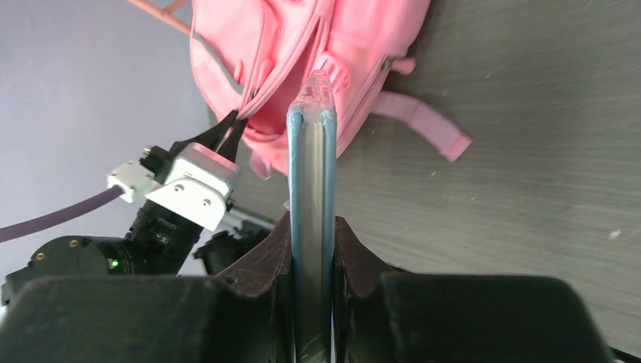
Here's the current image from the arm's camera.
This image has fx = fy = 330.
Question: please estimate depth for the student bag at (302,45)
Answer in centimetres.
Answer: Around 30.6 centimetres.

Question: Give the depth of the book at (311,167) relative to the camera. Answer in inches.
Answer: Around 3.4 inches.

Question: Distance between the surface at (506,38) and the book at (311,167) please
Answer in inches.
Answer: Around 11.2 inches.

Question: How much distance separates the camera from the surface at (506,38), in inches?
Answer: Around 11.1 inches.

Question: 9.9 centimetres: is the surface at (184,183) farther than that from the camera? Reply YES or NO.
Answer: YES.

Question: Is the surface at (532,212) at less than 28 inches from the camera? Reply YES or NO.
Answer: YES.

